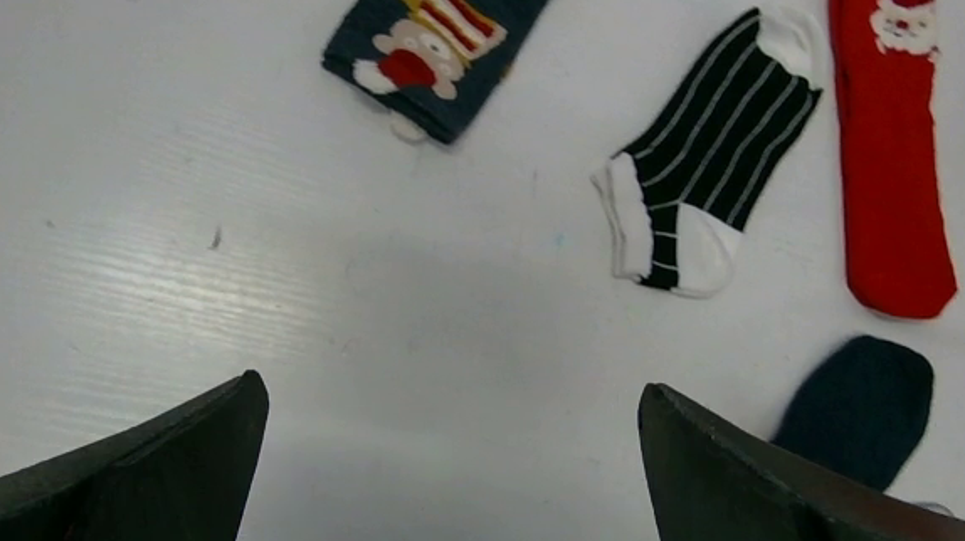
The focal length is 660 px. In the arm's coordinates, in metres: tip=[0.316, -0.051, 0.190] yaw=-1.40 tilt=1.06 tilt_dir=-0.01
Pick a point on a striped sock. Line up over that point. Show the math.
Striped sock: at (686, 185)
Where the gripper would land: (349, 406)
Gap right in the picture ≈ 0.184 m
Gap up in the picture ≈ 0.129 m
Picture right, in the arm's axes = (cos(yaw), sin(yaw)) = (cos(-1.40), sin(-1.40)) = (0.170, -0.985)
Picture up, in the arm's axes = (-sin(yaw), cos(yaw)) = (0.985, 0.170)
Move = gap right * picture right + gap up * picture up = 0.184 * (0.170, -0.985) + 0.129 * (0.985, 0.170) = (0.158, -0.159) m
Goal = tip + move = (0.316, -0.051) + (0.158, -0.159) = (0.474, -0.210) m
Distance to move = sqrt(0.158^2 + (-0.159)^2) = 0.224 m
Lined up before moving (within 0.02 m)? 0.224 >= 0.02, so no
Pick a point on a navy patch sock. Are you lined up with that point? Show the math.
Navy patch sock: at (436, 31)
Where the gripper would land: (349, 406)
Gap right in the picture ≈ 0.033 m
Gap up in the picture ≈ 0.193 m
Picture right, in the arm's axes = (cos(yaw), sin(yaw)) = (cos(-1.40), sin(-1.40)) = (0.170, -0.985)
Picture up, in the arm's axes = (-sin(yaw), cos(yaw)) = (0.985, 0.170)
Move = gap right * picture right + gap up * picture up = 0.033 * (0.170, -0.985) + 0.193 * (0.985, 0.170) = (0.196, 0.000) m
Goal = tip + move = (0.316, -0.051) + (0.196, 0.000) = (0.512, -0.051) m
Distance to move = sqrt(0.196^2 + 0.000^2) = 0.196 m
Lined up (within 0.02 m)? 0.196 >= 0.02, so no
